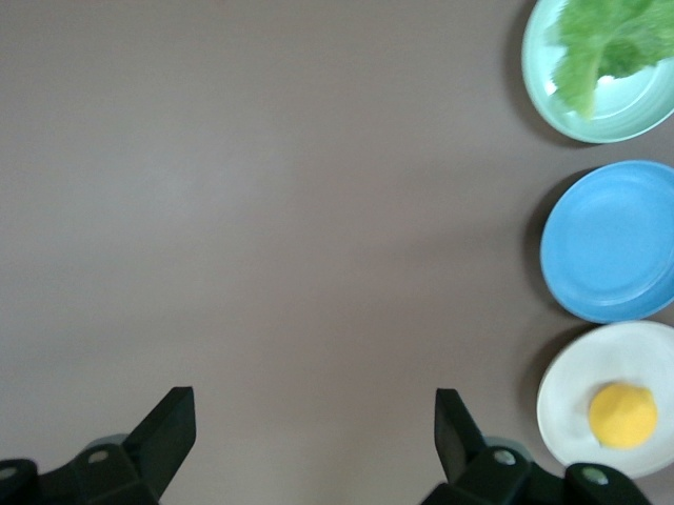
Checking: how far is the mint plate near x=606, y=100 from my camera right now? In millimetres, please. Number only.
468
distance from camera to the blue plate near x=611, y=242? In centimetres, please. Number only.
49.8
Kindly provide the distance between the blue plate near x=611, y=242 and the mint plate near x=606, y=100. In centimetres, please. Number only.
16.8
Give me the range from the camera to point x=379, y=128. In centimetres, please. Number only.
48.4
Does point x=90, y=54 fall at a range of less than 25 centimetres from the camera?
No
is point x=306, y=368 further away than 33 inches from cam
No
